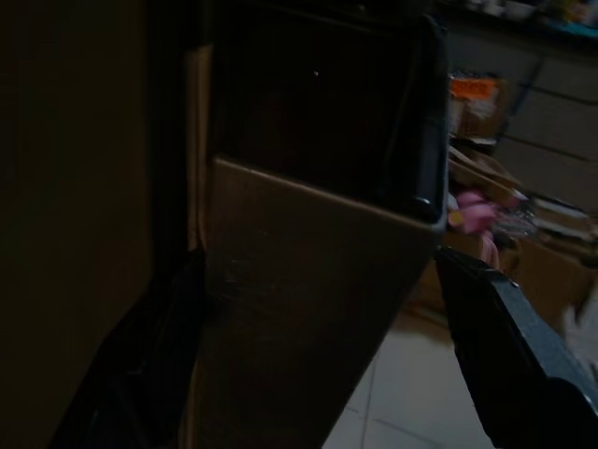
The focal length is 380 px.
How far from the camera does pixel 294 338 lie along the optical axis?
100 millimetres

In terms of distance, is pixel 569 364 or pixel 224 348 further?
pixel 224 348

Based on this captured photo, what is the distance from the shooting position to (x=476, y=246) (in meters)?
0.836

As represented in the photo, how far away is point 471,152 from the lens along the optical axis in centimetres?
94.2

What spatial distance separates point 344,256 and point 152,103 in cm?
5.2

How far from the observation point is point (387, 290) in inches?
3.33

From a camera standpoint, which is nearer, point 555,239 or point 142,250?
point 142,250

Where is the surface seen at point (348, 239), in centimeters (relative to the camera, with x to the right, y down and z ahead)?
(1.0, 0.3, 8.0)

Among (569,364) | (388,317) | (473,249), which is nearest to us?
(569,364)

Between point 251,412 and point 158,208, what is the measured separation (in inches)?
2.87

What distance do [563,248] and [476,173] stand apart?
1.009 feet

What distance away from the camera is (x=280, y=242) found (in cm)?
8.5

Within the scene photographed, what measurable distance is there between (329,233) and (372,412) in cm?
84.7

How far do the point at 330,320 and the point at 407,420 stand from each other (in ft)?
2.753

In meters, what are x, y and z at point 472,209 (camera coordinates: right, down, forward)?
(0.393, -0.038, 0.851)

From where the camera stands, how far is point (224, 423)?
0.411 feet

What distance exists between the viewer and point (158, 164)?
86 mm

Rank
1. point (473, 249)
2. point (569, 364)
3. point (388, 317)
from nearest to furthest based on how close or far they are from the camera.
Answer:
point (569, 364) → point (388, 317) → point (473, 249)

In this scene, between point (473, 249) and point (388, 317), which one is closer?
point (388, 317)

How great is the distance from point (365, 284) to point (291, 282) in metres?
0.018

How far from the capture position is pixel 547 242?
0.924 m

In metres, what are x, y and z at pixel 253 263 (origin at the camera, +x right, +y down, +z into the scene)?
(-0.011, 0.009, 0.090)

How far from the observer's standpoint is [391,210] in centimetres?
7.4
